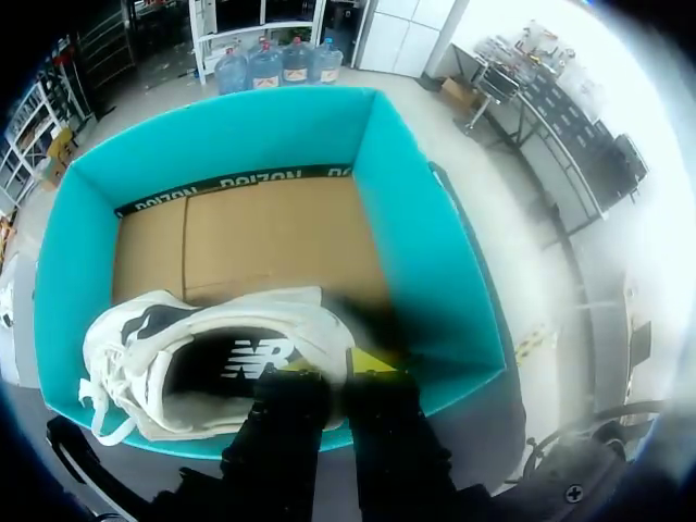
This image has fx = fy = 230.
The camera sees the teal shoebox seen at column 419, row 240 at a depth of 0.199 meters.
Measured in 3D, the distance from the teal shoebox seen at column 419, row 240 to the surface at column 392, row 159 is 0.088 meters.
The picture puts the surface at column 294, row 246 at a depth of 0.277 meters.
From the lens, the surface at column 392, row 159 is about 0.212 meters away.
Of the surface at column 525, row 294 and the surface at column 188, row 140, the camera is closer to the surface at column 188, row 140.
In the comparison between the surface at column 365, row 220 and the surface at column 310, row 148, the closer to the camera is the surface at column 310, row 148.
